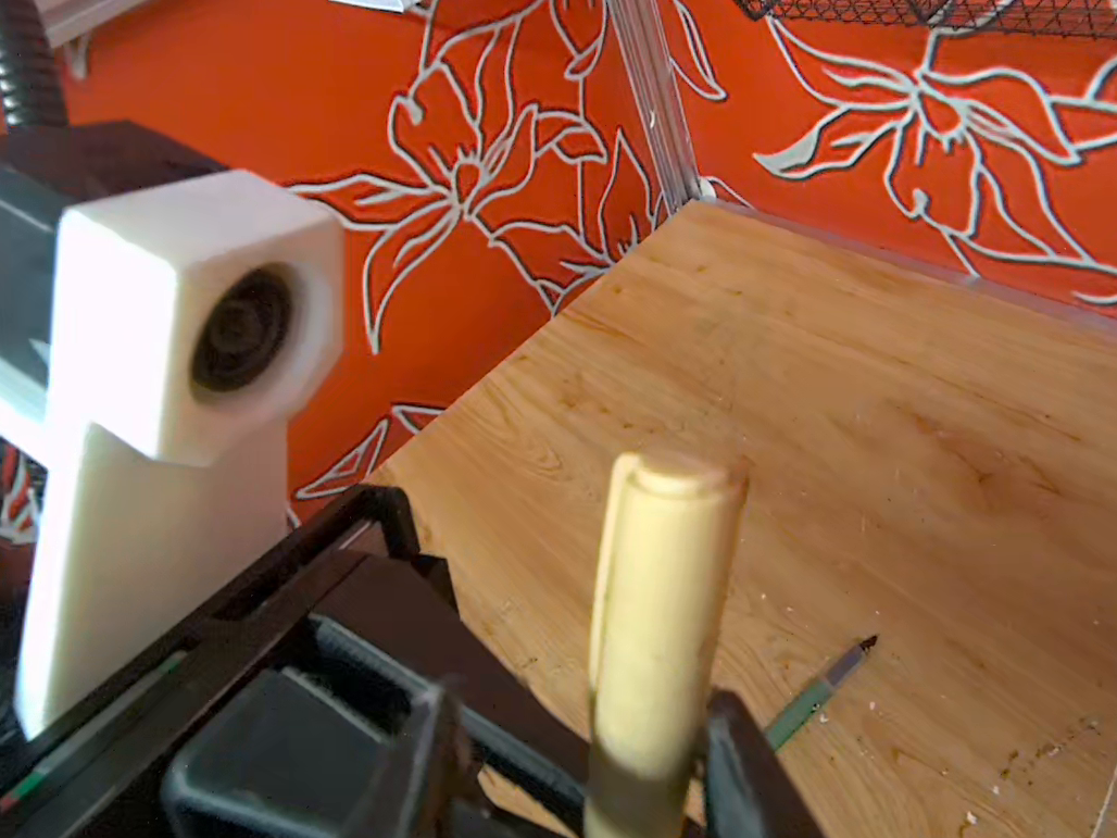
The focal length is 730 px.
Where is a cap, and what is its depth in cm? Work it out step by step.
Location: (660, 621)
Edge pixels: (589, 678), (707, 699)
Apparent size = √((707 − 589)² + (699 − 678)²) = 120 px
Actual size ≈ 1.4 cm
Depth = focal length × actual size / apparent size = 730 × 1.4 / 120 = 8.5 cm
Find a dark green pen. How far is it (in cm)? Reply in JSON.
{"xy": [812, 695], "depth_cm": 42.1}
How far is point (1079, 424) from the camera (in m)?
0.493
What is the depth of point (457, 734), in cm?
10.0
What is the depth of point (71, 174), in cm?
9.8
